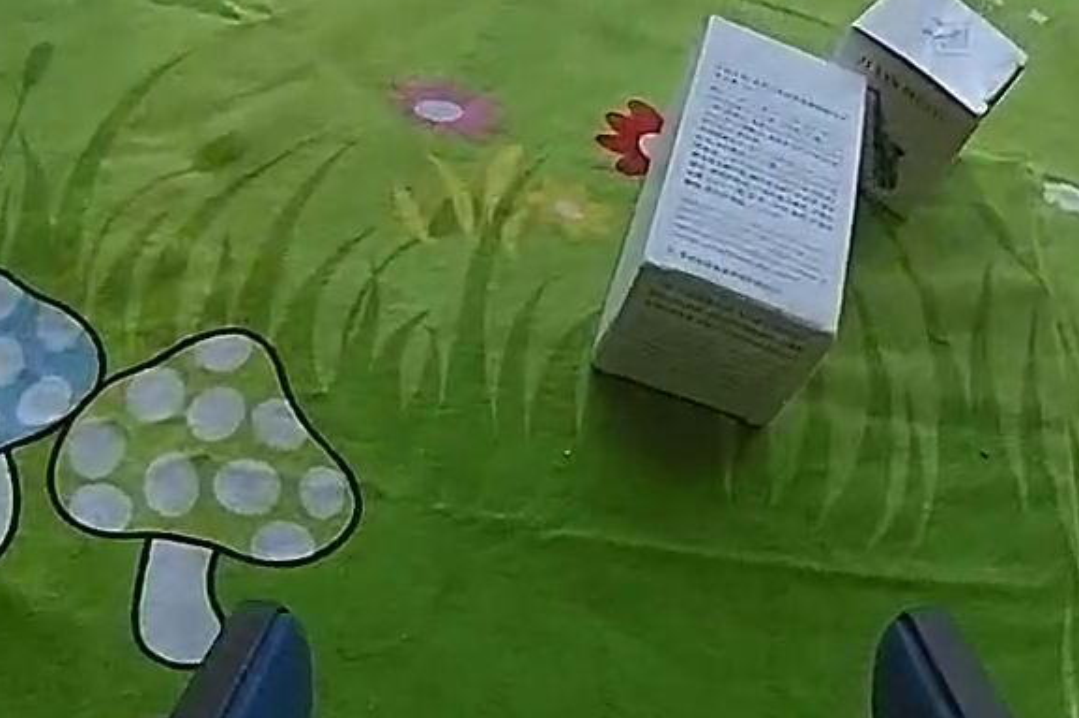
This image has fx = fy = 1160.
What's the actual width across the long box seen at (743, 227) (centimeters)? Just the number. 4.5
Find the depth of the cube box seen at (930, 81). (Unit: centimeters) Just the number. 26.7
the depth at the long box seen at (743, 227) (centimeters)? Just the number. 23.0
